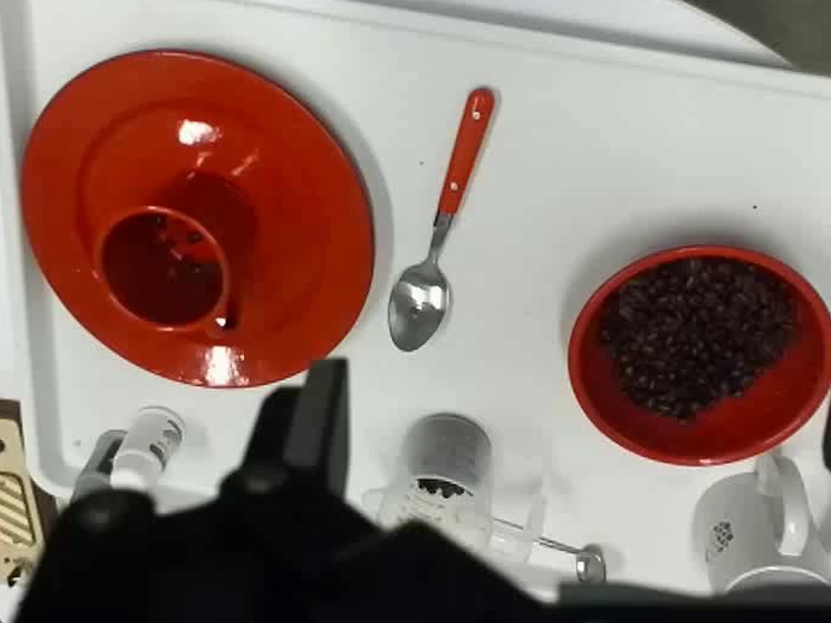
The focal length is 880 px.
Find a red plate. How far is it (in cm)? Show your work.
Pixel: (162, 116)
Endpoints: (51, 100), (341, 338)
Apparent size = sqrt((341 - 51)^2 + (338 - 100)^2) = 375 px
True size: about 25.9 cm
Distance from the camera = focal length * true size / apparent size = 880 * 25.9 / 375 = 60.8 cm
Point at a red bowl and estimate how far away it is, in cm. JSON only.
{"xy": [751, 420], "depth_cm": 59.8}
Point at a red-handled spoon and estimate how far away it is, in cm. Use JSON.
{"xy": [420, 294], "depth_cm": 62.4}
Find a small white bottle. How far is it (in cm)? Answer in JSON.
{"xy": [153, 438], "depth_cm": 70.5}
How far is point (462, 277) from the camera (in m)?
0.62
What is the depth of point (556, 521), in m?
0.72
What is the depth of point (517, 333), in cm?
63.9
